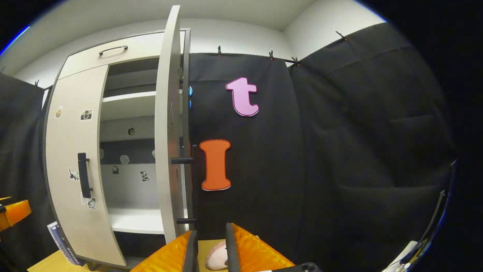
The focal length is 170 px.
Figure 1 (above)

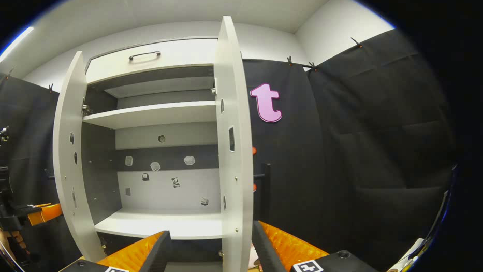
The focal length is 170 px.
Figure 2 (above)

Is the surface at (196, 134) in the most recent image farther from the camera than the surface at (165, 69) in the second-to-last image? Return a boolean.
True

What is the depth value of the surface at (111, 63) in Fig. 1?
~36.3 cm

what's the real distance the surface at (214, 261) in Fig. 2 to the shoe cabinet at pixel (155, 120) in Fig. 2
~82.1 cm

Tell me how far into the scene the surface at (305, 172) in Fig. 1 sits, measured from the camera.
~99.1 cm

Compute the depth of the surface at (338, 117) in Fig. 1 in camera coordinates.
~80.3 cm

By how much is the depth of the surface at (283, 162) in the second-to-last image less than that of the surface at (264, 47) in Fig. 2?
38.9 cm

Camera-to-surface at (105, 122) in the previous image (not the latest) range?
~57.6 cm

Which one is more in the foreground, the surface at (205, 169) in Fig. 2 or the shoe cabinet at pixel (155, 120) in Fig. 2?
The shoe cabinet at pixel (155, 120) in Fig. 2

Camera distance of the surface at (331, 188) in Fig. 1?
~78.8 cm

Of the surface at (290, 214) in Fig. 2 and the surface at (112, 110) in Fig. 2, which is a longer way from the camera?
The surface at (290, 214) in Fig. 2

